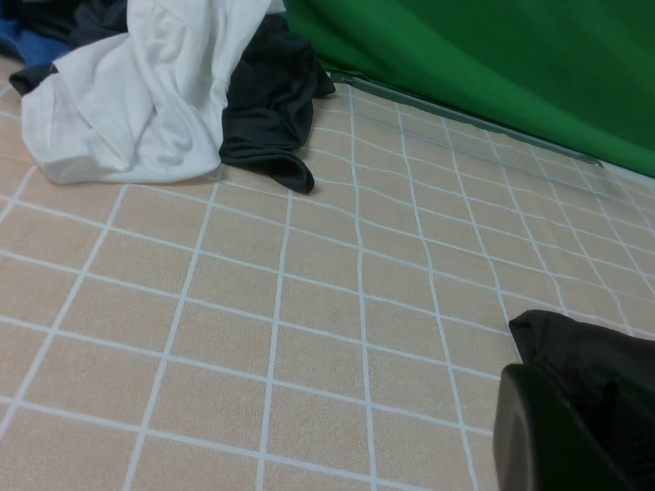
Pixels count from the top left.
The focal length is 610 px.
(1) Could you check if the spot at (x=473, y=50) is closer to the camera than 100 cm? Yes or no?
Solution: yes
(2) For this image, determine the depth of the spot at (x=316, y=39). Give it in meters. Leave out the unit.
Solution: 0.602
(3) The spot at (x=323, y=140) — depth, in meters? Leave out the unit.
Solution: 0.528
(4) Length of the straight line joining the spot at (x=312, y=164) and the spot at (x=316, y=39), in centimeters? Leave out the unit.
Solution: 17.9
